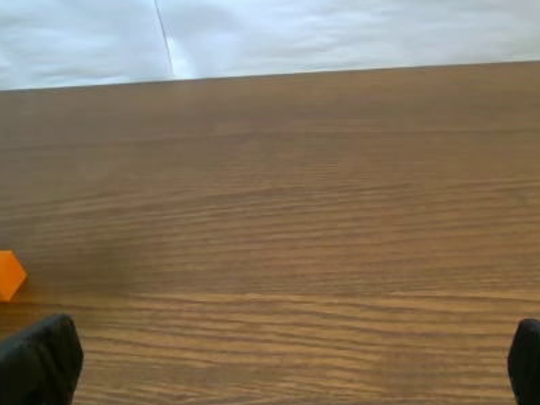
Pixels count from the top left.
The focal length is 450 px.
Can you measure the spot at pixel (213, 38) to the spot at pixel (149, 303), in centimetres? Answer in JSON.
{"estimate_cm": 40.2}
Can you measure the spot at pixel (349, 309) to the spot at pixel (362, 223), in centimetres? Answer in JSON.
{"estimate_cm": 8.5}
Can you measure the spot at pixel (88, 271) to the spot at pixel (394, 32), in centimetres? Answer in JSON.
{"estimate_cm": 45.4}
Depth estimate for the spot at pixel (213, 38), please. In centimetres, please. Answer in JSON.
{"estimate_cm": 59.4}
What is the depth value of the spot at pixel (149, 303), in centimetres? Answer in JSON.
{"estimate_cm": 31.1}
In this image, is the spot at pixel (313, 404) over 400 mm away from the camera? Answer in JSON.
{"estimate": false}
